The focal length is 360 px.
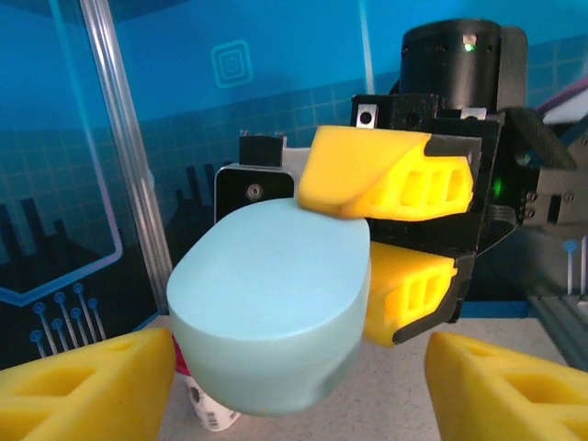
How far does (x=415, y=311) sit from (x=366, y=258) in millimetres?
53

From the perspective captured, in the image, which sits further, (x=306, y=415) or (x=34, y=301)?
(x=34, y=301)

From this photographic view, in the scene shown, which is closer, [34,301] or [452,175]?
[452,175]

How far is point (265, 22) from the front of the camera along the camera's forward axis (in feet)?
2.042

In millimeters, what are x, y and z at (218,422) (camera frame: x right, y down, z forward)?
(-89, 237, 415)

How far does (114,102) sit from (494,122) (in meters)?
0.761

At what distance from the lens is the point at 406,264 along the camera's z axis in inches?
4.67

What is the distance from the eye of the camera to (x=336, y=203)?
3.62 inches

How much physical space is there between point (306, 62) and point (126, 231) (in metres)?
0.497

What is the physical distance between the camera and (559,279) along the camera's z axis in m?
0.586

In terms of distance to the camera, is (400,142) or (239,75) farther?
(239,75)

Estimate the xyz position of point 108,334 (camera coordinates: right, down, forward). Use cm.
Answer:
(-35.8, 22.2, 68.6)

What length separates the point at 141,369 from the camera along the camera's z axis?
74 mm

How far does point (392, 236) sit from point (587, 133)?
15.0 cm

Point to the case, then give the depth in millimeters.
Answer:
(271, 303), 63 millimeters

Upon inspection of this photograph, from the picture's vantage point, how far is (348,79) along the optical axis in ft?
1.995

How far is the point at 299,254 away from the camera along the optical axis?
0.250ft

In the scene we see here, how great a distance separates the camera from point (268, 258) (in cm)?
7.5
